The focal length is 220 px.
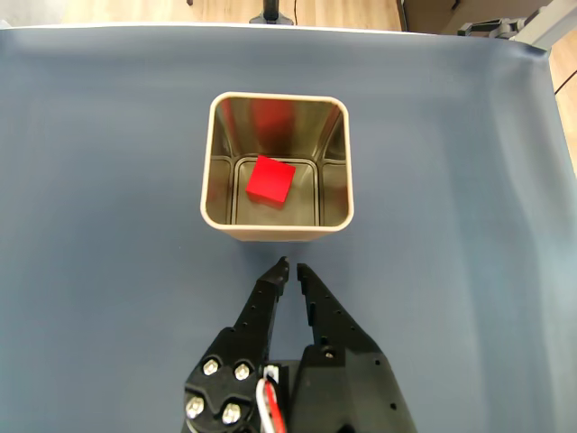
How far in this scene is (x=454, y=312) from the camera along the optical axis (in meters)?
0.18

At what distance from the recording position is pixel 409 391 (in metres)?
0.17

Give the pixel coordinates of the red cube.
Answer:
[269,179]

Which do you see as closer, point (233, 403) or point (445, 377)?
point (233, 403)

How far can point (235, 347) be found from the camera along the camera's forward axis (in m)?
0.08

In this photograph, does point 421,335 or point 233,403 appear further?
point 421,335

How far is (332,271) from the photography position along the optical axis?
0.19m

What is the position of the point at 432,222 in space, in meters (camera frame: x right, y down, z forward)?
(0.131, 0.005, 0.194)

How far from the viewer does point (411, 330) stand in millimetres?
178

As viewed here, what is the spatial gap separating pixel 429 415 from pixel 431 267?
0.11 m

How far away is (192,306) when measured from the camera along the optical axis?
17.7 cm

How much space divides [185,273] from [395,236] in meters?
0.18

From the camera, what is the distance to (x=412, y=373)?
6.82 inches

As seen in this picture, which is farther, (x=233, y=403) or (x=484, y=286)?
(x=484, y=286)

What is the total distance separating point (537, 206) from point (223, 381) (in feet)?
0.96

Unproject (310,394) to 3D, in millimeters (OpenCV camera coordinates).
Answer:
(9, 55, 68)

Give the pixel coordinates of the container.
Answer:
[277,226]

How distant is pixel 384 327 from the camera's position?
0.589 ft

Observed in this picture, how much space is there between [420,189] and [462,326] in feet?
0.38
